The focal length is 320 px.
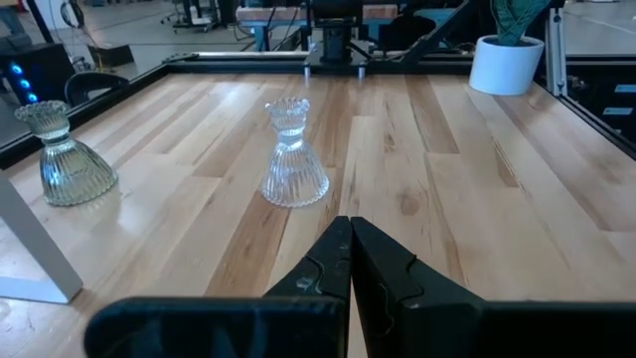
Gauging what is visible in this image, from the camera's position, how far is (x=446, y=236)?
0.276m

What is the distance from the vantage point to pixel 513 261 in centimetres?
25.0

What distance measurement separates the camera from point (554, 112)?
18.63 inches

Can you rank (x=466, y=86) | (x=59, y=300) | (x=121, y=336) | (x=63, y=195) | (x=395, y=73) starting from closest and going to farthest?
(x=121, y=336)
(x=59, y=300)
(x=63, y=195)
(x=466, y=86)
(x=395, y=73)

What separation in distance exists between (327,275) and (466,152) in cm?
37.1

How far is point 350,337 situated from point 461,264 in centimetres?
10.7

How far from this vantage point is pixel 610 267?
0.793 feet

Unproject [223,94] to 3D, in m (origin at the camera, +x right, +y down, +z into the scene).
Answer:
(-0.178, -0.160, 0.589)

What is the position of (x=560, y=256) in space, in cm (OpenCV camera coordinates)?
(19.1, 5.9, 25.2)

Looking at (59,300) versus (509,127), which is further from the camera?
(509,127)

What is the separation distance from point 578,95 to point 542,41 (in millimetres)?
144

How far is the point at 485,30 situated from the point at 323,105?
366 millimetres

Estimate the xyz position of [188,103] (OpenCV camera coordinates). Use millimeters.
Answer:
(-231, -137, 562)

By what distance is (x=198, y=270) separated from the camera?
0.254 m

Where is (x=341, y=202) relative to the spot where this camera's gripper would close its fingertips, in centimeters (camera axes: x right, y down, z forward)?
(1.1, 0.1, 20.9)

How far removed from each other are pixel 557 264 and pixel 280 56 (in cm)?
64.9

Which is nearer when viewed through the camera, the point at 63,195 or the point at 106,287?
the point at 106,287

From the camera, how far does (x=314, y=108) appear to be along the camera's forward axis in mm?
518

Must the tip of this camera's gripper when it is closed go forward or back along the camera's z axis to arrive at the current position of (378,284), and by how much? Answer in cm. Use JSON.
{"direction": "back", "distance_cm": 3.9}

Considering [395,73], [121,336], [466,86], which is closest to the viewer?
[121,336]

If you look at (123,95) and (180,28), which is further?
(180,28)

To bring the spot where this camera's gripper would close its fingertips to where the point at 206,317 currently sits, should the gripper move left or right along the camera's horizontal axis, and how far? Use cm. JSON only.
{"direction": "left", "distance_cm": 2.2}

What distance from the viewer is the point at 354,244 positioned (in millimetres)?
86

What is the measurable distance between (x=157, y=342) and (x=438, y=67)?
68.7 centimetres

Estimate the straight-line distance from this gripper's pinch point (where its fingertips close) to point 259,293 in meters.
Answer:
0.150

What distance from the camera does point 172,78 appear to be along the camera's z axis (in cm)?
68.9

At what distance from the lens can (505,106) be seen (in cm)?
49.7
